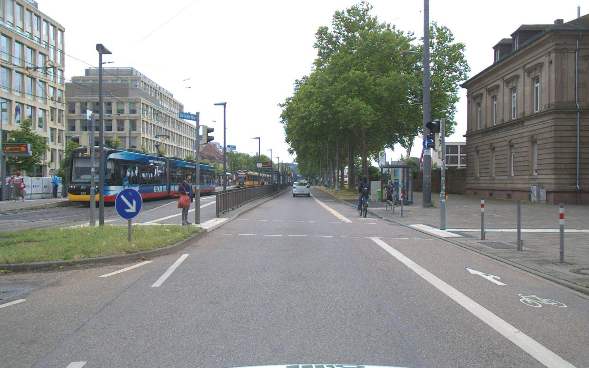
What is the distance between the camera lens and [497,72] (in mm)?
38124

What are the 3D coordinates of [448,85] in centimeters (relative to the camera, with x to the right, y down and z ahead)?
(1476, -900, 4887)

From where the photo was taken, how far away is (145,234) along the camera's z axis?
37.6ft

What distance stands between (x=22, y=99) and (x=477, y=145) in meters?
55.9

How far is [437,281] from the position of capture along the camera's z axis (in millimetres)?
7685

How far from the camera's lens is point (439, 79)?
44.9 meters

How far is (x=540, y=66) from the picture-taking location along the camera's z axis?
31115 mm

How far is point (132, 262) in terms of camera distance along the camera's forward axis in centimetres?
911

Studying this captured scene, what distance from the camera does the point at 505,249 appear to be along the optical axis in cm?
1124

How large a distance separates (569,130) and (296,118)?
23663 millimetres

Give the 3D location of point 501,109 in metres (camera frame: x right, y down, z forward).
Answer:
(15.24, -5.16, 37.42)

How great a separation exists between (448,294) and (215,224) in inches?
417

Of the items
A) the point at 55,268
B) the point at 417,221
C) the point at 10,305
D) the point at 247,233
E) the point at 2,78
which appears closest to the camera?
the point at 10,305

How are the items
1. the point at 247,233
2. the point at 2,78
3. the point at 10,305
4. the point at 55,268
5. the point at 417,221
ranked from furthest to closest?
the point at 2,78 → the point at 417,221 → the point at 247,233 → the point at 55,268 → the point at 10,305

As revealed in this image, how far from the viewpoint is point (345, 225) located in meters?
17.2

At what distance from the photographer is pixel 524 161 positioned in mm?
33247

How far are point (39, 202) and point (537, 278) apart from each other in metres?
27.9

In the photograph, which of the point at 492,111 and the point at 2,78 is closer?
the point at 492,111

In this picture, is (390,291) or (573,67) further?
(573,67)

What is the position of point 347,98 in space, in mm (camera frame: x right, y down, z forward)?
(4866, -7966, 50008)

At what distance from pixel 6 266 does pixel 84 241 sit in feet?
7.65

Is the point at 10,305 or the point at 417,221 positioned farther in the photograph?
the point at 417,221

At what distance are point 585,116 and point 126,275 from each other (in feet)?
96.6
